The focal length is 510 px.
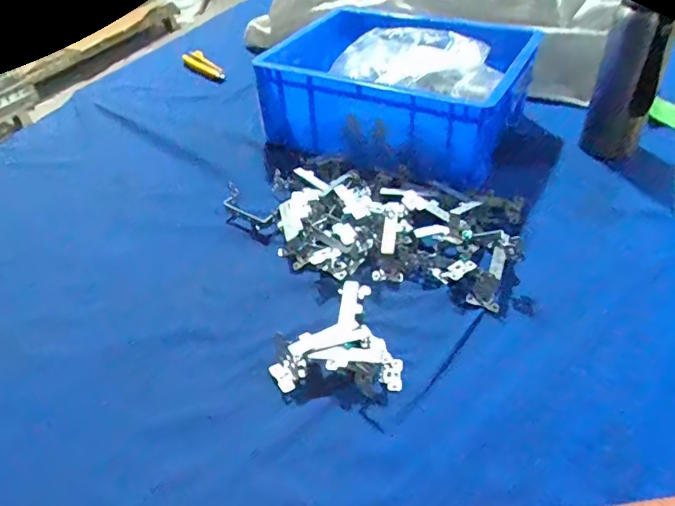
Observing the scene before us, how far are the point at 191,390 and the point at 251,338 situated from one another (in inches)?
3.07

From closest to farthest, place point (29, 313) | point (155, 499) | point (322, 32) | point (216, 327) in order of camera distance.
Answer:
1. point (155, 499)
2. point (216, 327)
3. point (29, 313)
4. point (322, 32)

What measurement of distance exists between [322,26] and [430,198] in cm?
38.1

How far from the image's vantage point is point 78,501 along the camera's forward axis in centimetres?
44.8

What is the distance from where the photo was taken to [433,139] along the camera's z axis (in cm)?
64.7

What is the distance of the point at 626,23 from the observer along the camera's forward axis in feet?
2.067

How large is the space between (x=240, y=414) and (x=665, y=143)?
0.691 meters

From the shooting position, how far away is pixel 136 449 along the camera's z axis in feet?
1.566

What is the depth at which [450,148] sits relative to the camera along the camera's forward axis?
2.125 feet

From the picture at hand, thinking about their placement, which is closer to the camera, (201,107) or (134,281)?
(134,281)

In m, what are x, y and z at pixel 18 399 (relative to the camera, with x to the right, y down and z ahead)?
(-0.322, 0.148, 0.508)

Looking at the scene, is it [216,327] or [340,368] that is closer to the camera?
[340,368]

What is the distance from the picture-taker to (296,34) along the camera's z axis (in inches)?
31.66

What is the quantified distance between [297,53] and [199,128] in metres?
0.200

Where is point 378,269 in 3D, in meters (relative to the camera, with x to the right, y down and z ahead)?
(0.045, 0.019, 0.575)

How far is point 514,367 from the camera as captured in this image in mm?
532

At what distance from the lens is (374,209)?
0.599m

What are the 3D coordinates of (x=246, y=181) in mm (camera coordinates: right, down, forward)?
(-127, -99, 714)

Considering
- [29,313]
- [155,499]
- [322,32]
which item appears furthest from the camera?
[322,32]

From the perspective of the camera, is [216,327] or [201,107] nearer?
[216,327]

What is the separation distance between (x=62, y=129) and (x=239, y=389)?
636 mm

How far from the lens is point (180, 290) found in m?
0.595

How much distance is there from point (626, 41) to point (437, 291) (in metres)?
0.407
